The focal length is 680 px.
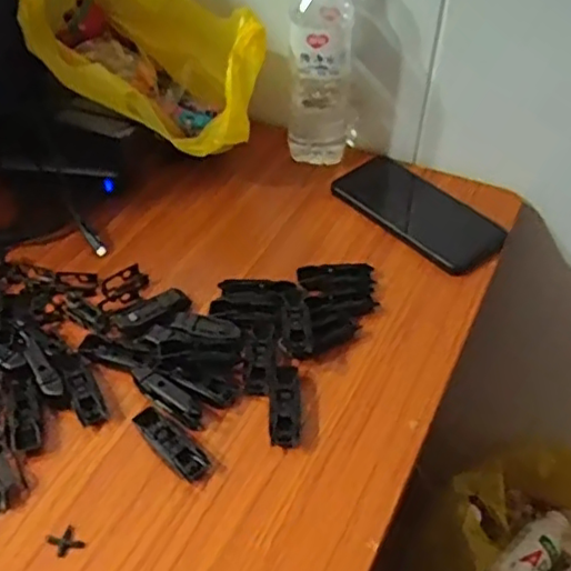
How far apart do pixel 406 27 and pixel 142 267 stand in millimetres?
344

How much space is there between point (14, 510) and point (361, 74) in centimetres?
50.8

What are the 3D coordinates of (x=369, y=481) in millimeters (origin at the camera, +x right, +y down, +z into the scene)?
(57, 134, 469)

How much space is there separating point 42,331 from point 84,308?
0.129ft

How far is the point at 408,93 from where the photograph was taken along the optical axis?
728 millimetres

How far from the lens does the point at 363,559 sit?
429 millimetres

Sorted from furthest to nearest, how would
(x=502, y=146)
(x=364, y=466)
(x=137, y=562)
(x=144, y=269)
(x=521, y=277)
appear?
(x=521, y=277) > (x=502, y=146) > (x=144, y=269) > (x=364, y=466) > (x=137, y=562)

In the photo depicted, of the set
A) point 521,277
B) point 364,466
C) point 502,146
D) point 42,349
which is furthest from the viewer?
point 521,277

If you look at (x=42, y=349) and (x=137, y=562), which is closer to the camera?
(x=137, y=562)

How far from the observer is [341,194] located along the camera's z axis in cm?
68.7

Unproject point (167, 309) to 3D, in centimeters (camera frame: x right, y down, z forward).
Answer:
(-9.9, 2.0, 56.6)

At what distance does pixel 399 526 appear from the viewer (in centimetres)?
111.9

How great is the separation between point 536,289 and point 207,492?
52.5 centimetres

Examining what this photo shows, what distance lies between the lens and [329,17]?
68.2 cm

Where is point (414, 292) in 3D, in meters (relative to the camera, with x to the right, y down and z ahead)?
(0.111, 0.006, 0.592)

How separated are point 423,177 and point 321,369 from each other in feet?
0.942

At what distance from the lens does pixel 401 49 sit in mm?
691

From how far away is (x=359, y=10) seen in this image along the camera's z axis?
2.236 feet

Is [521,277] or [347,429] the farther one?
[521,277]

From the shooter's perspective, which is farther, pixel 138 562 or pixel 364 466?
pixel 364 466

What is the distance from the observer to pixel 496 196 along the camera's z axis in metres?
0.723

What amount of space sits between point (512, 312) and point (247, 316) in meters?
0.450

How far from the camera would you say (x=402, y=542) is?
44.35 inches
